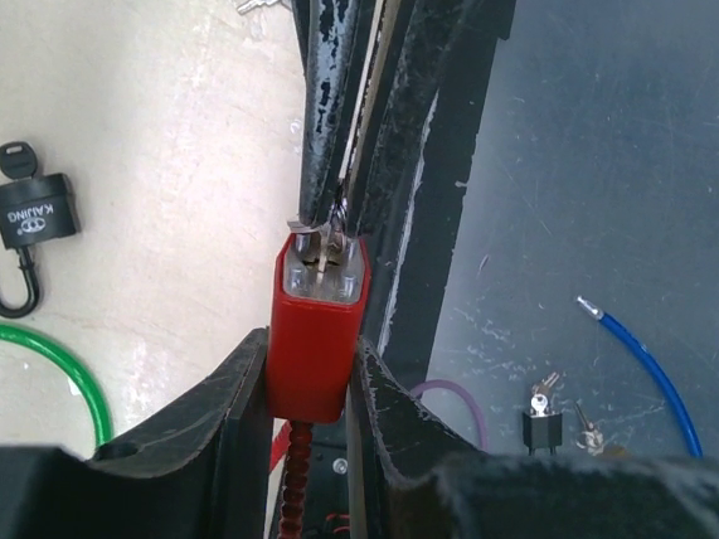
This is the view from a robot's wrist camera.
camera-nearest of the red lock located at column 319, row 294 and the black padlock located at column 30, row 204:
red lock
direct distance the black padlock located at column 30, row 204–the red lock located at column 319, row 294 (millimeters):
374
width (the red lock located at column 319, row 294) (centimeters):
2
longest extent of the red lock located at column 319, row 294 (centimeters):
4
